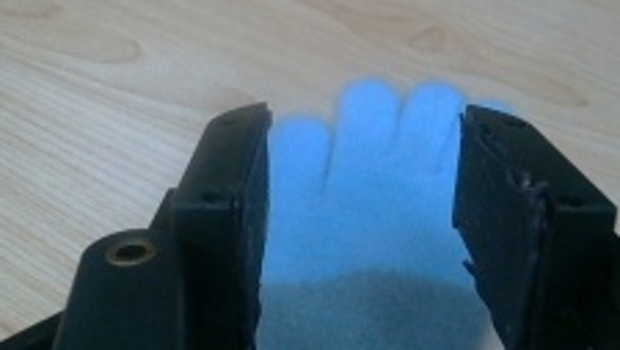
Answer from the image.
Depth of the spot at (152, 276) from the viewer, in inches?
2.7 in
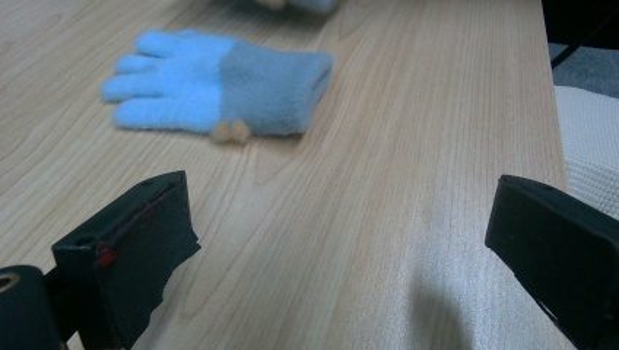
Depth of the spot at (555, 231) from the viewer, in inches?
2.7 in
